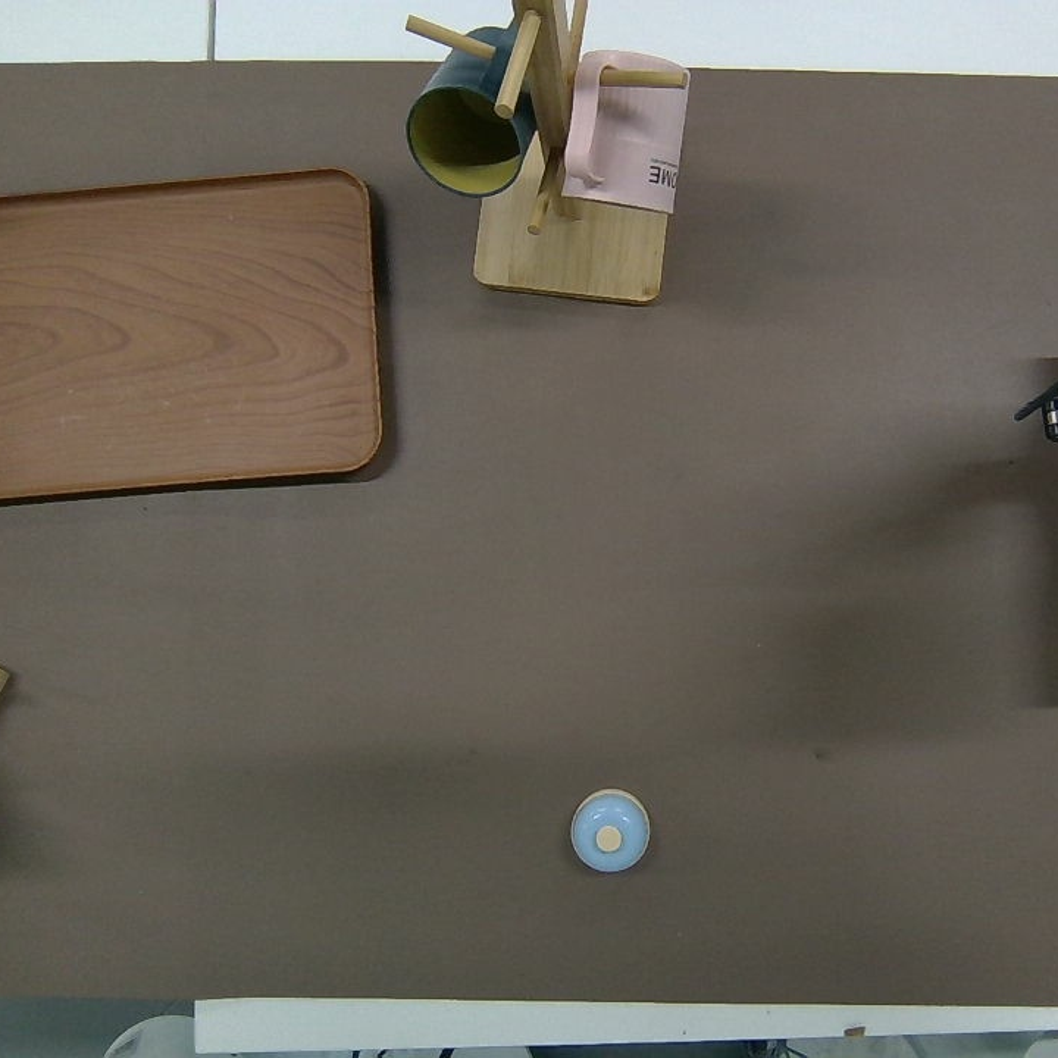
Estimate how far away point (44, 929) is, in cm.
81.4
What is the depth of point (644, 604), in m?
0.85
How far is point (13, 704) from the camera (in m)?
0.84
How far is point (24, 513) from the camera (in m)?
0.85
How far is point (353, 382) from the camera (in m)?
0.85
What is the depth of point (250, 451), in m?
0.85
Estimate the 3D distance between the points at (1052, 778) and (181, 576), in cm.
74.7
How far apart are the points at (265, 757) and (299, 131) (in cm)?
54.1
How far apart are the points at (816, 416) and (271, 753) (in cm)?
53.9
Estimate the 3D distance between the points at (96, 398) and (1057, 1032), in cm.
101.0
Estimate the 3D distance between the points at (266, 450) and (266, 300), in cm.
12.9
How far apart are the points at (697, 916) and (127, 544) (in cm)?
56.5
